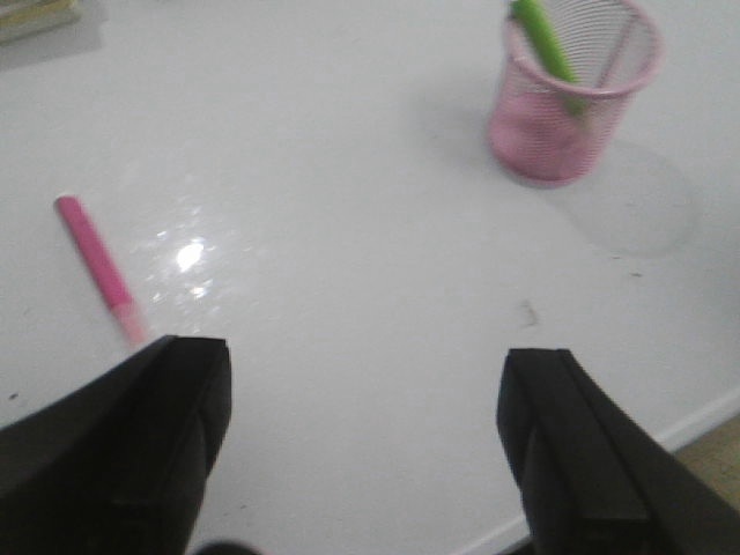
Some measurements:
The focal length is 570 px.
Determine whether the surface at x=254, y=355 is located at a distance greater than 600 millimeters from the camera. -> No.
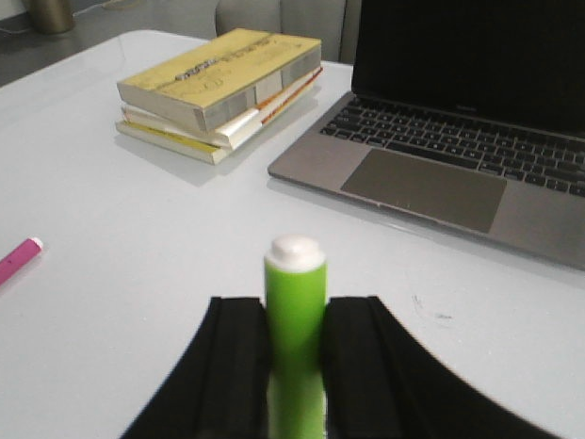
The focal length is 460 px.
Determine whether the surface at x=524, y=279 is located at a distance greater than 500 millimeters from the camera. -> No.
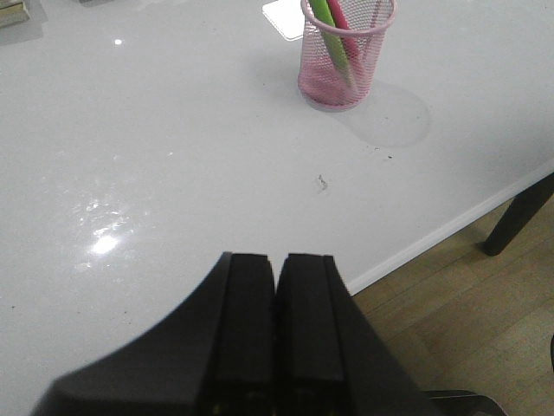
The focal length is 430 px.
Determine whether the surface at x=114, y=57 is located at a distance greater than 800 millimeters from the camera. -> No.
